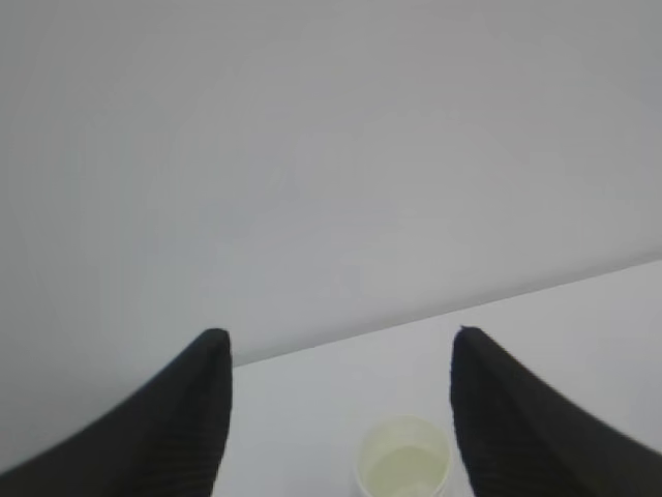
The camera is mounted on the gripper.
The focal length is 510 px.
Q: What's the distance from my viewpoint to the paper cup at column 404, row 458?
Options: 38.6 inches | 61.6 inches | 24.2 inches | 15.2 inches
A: 15.2 inches
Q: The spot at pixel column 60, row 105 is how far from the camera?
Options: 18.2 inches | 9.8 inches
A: 18.2 inches
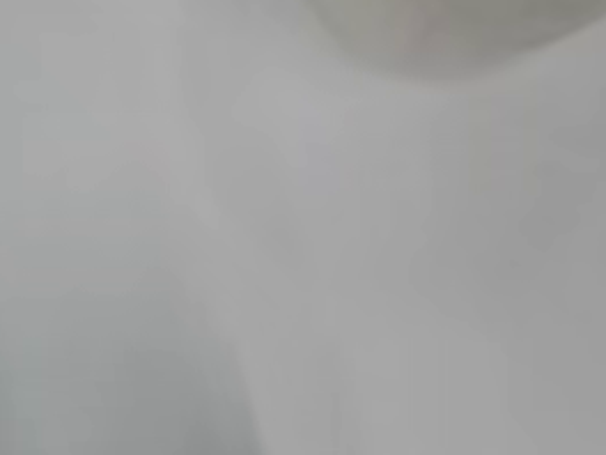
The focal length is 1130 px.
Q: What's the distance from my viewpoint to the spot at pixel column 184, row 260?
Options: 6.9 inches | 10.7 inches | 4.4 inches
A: 6.9 inches
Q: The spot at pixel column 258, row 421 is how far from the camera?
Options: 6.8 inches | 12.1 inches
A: 6.8 inches
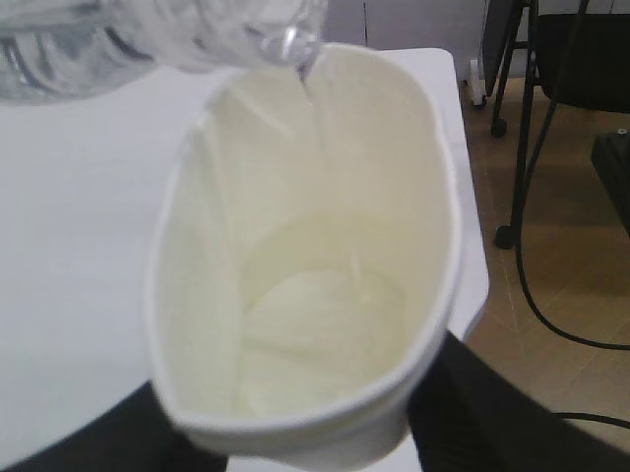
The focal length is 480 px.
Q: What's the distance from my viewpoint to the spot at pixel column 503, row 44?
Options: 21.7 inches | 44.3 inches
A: 44.3 inches
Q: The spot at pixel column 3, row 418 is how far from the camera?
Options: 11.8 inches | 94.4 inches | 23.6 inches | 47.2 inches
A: 11.8 inches
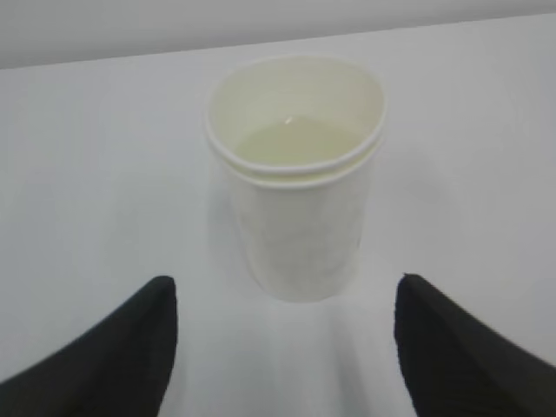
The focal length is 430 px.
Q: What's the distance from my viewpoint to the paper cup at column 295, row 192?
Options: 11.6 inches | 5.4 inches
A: 5.4 inches
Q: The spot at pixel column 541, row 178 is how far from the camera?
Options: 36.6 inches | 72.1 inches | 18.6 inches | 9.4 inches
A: 9.4 inches
